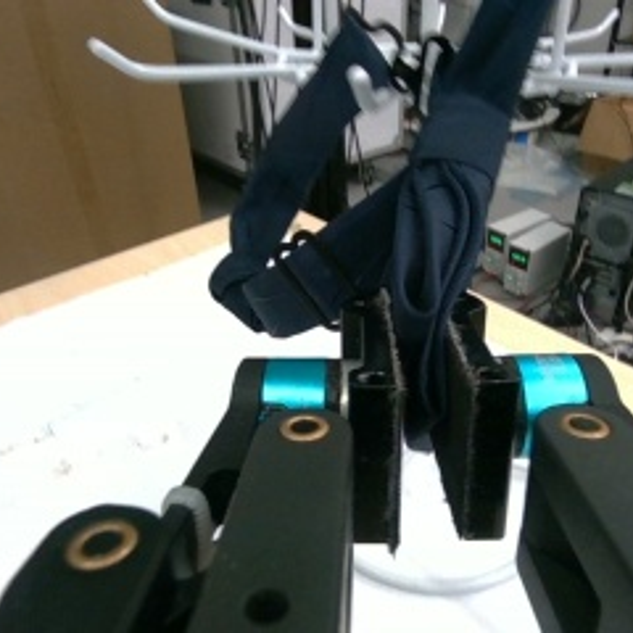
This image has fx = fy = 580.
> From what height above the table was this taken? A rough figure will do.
About 23 cm
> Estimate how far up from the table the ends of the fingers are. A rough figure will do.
About 17 cm
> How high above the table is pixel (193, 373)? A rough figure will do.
About 0 cm
